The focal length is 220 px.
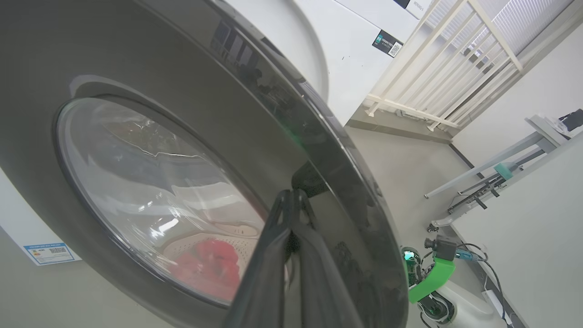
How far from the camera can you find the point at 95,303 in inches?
19.50

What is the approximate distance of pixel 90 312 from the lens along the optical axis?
1.573 feet

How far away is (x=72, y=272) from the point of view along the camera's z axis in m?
0.506

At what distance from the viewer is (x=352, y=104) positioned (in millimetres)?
419

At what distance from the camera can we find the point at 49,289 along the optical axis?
1.538 ft

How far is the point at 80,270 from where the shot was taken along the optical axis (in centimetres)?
51.6
